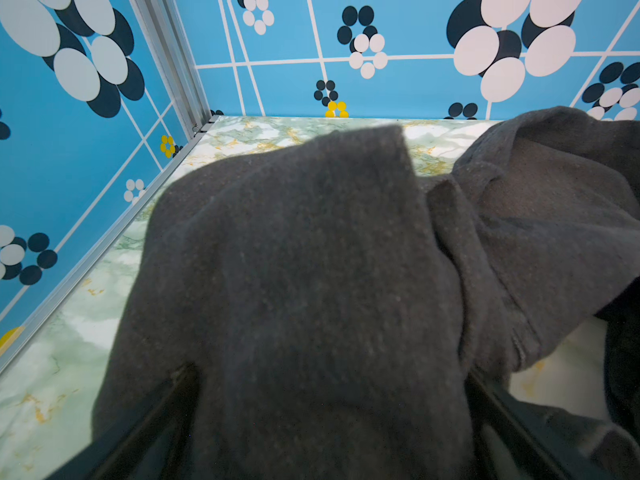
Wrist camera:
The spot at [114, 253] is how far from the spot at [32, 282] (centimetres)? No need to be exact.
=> Best guess: 9 cm.
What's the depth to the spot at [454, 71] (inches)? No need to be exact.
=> Around 14 in.
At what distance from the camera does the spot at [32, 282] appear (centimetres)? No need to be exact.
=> Close to 26 cm.
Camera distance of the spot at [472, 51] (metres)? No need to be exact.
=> 0.35 m.
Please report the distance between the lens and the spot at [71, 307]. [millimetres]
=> Close to 212 mm.
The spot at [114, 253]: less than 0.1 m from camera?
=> no
